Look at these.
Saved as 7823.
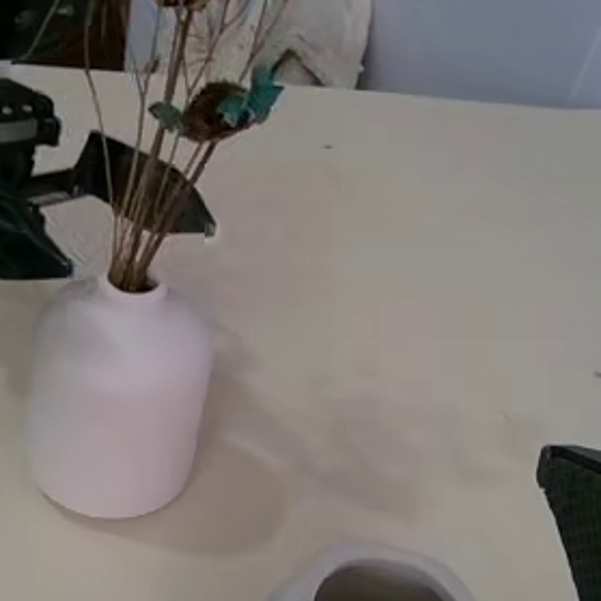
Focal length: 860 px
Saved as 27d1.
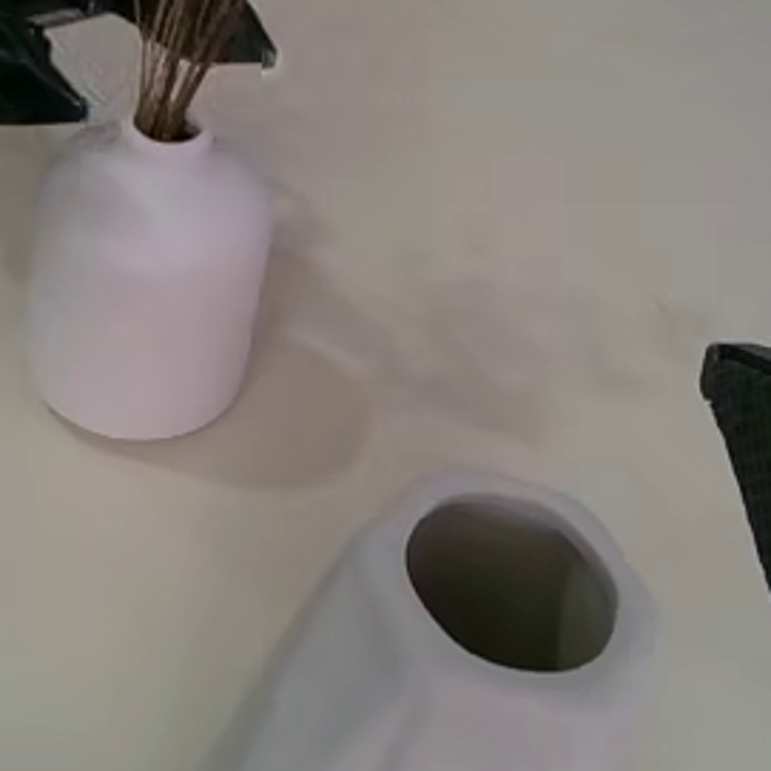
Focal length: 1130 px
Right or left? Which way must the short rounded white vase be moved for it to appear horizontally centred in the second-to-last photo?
right
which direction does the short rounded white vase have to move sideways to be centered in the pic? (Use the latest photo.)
right
